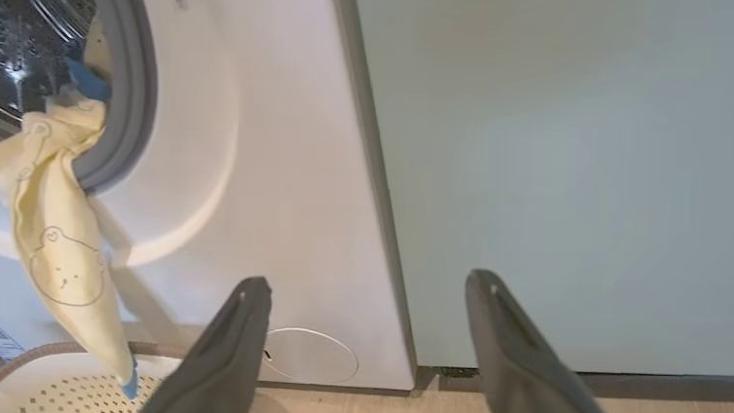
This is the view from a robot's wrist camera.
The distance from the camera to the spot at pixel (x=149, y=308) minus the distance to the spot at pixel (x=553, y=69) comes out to 0.229 metres.
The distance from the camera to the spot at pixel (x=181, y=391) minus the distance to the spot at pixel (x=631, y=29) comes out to -0.178 metres.
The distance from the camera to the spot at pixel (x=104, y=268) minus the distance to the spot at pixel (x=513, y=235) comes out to 0.080 metres.
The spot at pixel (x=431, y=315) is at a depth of 0.429 metres.
